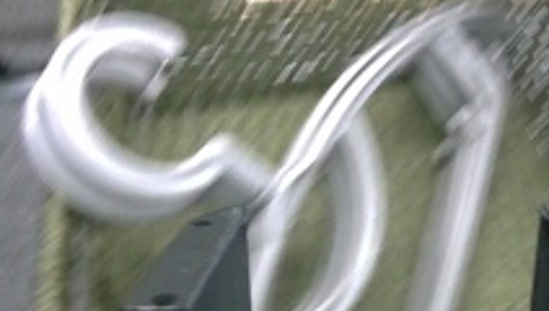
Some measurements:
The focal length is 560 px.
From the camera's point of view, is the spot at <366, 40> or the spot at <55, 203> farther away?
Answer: The spot at <366, 40>
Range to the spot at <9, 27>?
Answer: 147.8 centimeters
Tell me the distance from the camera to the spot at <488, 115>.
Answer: 31.5 centimeters
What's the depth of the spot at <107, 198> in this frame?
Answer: 19.0 centimeters
